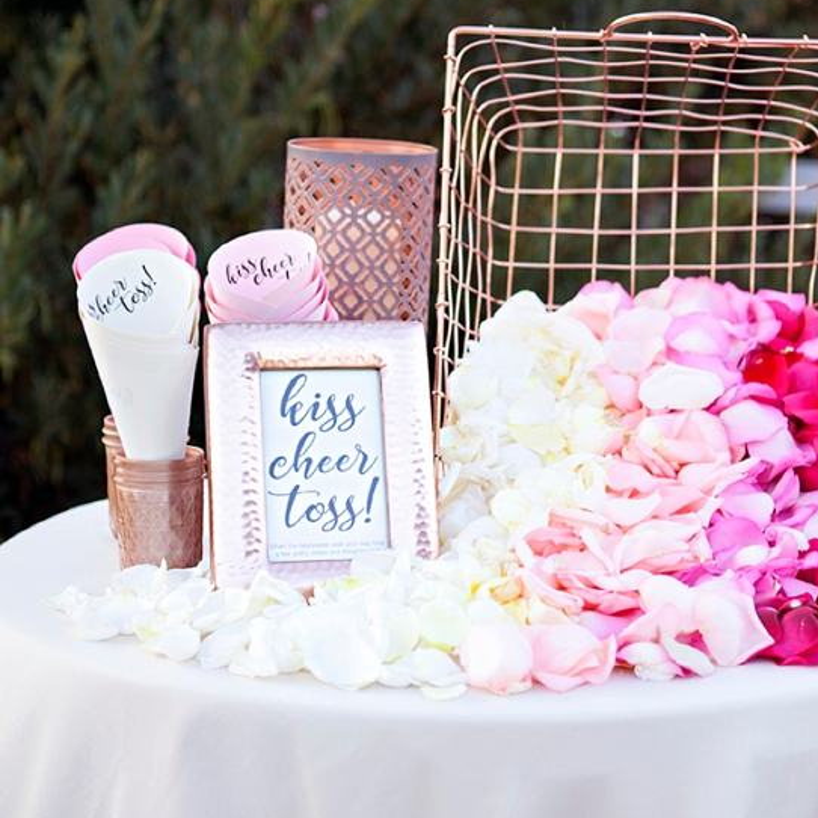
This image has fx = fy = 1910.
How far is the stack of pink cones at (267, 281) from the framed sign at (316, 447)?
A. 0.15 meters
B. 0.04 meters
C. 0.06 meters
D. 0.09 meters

A

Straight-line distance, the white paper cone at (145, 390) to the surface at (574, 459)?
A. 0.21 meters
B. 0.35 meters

B

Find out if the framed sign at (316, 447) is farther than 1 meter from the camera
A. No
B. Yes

B

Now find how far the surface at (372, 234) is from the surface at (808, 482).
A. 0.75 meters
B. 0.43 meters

B

